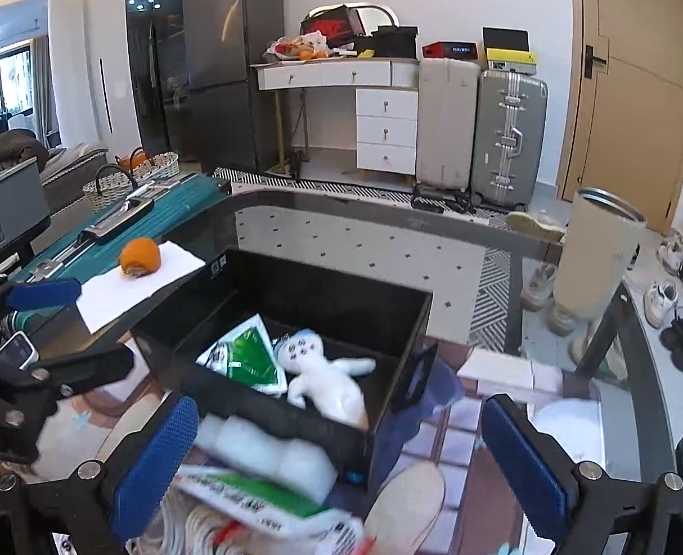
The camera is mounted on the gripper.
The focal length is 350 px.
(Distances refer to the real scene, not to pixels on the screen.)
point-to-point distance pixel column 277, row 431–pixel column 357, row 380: 9.5 centimeters
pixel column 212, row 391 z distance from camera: 18.1 centimeters
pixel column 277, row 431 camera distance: 17.2 centimeters
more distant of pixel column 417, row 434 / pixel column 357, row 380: pixel column 357, row 380
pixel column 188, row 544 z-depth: 12.7 centimeters
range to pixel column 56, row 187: 128.6 centimeters
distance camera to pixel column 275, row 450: 17.1 centimeters
